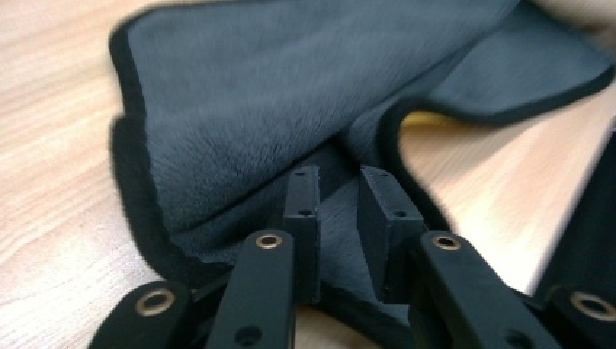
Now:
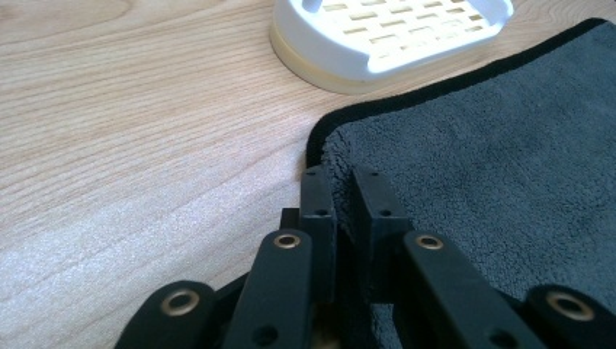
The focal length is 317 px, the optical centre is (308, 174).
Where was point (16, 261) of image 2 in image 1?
out of view
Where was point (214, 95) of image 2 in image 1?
out of view
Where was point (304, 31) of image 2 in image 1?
out of view
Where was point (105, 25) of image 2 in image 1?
out of view
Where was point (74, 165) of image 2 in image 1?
out of view
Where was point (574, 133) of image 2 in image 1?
out of view
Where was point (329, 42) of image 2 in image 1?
out of view
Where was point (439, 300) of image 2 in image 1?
on the gripper
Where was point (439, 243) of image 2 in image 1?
on the gripper
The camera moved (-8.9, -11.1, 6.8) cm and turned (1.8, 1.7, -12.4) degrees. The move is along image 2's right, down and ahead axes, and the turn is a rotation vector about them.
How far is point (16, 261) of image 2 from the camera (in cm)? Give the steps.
Match in image 1: out of view, so can't triangulate
Depth by eye: about 8.2 cm
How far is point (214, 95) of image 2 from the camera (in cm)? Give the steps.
Match in image 1: out of view, so can't triangulate
Depth by eye: about 12.8 cm
